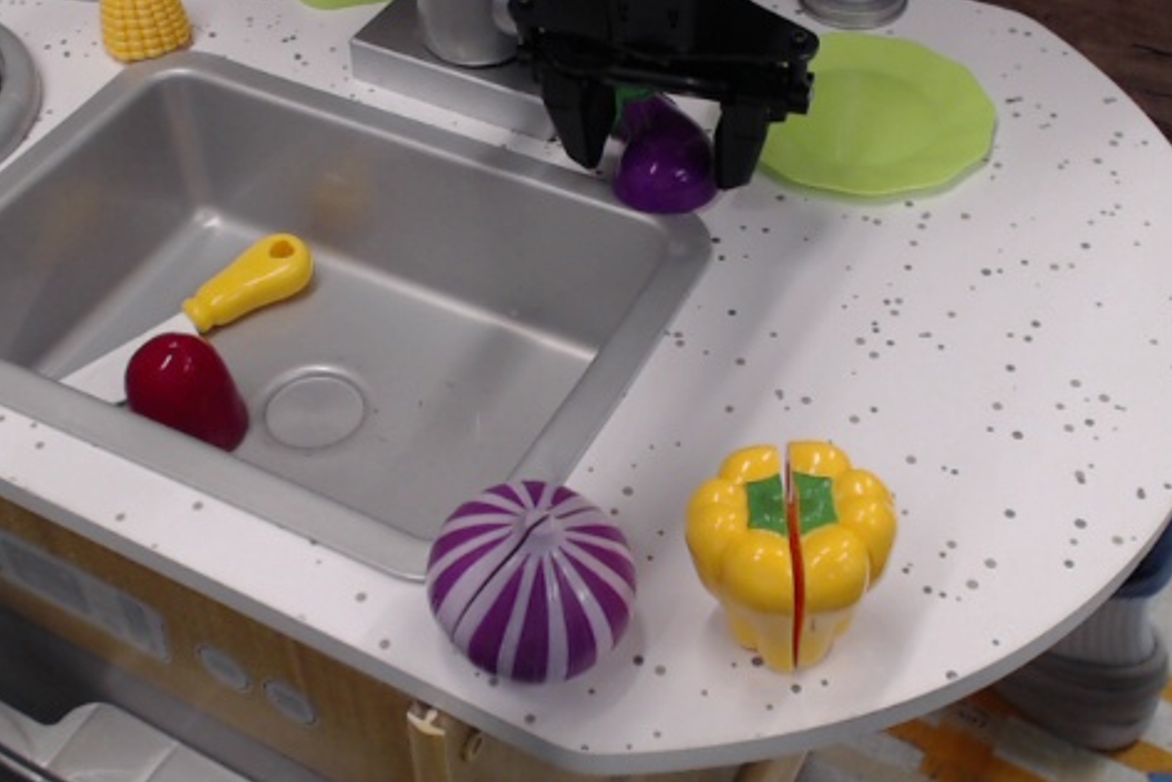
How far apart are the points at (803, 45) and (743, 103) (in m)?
0.026
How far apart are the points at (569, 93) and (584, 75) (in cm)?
0.8
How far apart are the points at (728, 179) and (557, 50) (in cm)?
7.5
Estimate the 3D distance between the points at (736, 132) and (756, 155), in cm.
1.3
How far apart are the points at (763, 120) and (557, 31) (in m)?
0.076
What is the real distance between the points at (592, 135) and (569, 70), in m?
0.036
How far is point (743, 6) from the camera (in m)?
0.489
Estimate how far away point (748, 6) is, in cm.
48.9
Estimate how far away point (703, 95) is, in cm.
50.5
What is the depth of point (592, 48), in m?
0.511
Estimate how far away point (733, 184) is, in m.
0.527
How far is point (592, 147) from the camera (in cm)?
54.0
